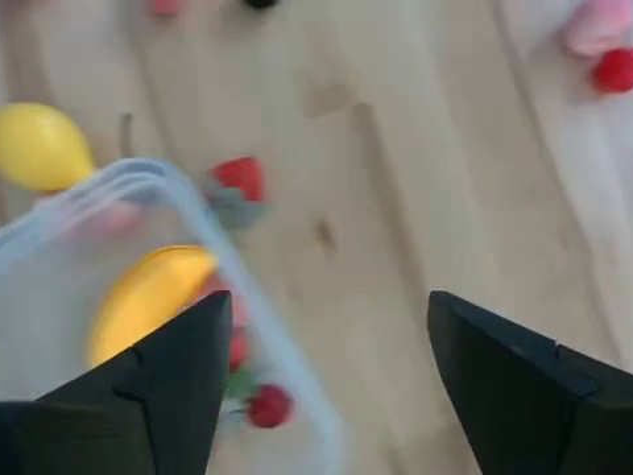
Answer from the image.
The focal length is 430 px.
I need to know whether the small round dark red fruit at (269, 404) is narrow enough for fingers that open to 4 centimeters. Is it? yep
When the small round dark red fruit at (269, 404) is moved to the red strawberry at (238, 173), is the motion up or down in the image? up
